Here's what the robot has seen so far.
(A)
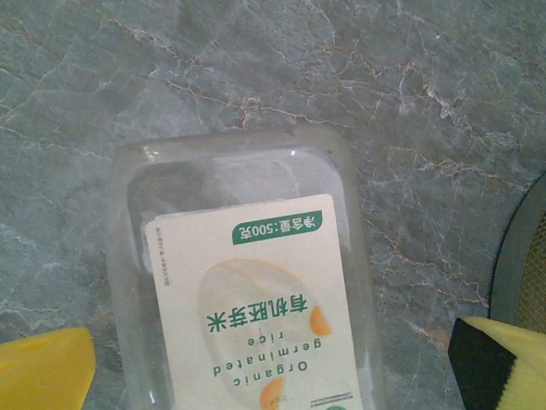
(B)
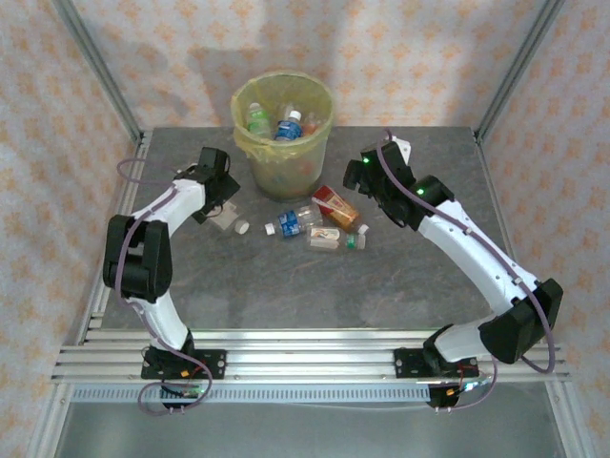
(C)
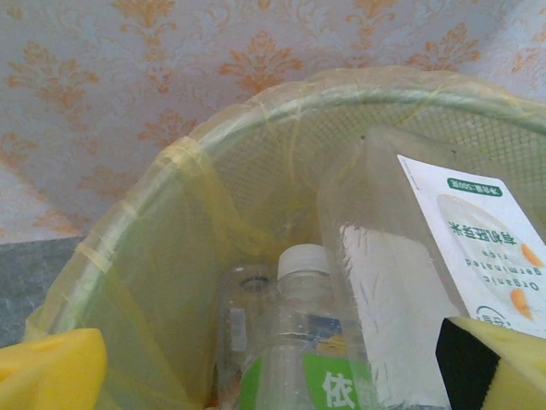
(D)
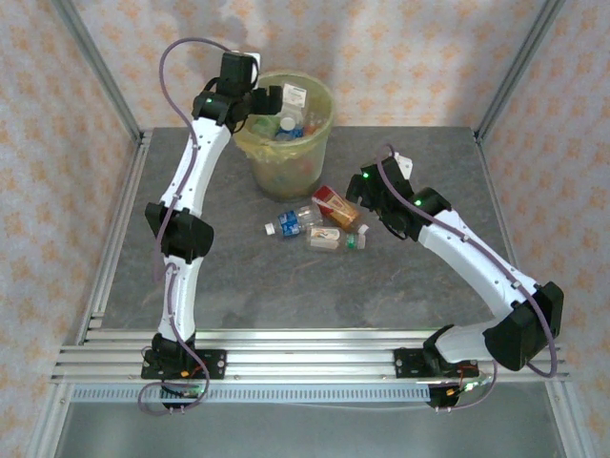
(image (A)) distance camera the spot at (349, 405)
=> approximately 17.7 centimeters
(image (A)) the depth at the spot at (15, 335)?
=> approximately 14.4 centimeters
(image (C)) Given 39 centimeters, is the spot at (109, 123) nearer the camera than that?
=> yes
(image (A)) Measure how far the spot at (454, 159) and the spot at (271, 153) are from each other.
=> approximately 10.2 centimeters
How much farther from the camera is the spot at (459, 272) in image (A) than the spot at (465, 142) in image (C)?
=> 2.9 centimeters
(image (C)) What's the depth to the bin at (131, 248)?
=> approximately 12.5 centimeters
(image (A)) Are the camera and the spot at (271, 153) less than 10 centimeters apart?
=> no
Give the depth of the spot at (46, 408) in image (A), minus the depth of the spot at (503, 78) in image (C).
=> -23.0 centimeters
